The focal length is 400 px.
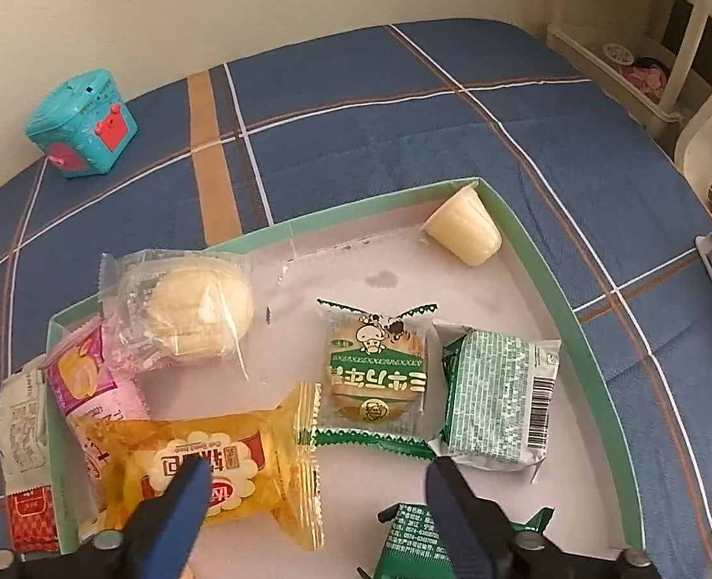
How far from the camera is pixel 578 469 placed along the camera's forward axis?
0.556ft

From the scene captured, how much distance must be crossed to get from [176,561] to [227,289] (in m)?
0.133

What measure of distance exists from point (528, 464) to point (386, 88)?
31.9cm

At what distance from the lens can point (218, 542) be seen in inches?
6.34

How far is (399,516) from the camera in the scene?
0.472ft

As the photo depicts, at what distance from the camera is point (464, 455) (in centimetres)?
16.1

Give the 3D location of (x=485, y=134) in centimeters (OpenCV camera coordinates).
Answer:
(10.6, -12.8, 29.4)

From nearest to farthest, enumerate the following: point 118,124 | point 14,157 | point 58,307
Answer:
1. point 58,307
2. point 118,124
3. point 14,157

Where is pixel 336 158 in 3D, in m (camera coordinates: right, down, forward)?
(-0.012, -0.097, 0.282)

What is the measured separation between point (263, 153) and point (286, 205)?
2.36 inches

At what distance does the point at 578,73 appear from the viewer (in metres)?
0.366

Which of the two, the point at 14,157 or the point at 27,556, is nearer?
the point at 27,556

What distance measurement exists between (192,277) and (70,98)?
0.813 ft

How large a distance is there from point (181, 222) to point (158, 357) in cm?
12.7

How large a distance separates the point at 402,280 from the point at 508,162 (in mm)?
139

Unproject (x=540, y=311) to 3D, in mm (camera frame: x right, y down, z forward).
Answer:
(107, 9, 212)

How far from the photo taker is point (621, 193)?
26.7 centimetres

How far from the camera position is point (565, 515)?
0.521ft

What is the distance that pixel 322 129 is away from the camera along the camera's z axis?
0.301 m

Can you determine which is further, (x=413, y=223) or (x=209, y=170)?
(x=209, y=170)

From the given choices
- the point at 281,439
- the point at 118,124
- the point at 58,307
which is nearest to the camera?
the point at 281,439

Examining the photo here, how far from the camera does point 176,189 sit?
28.1 cm
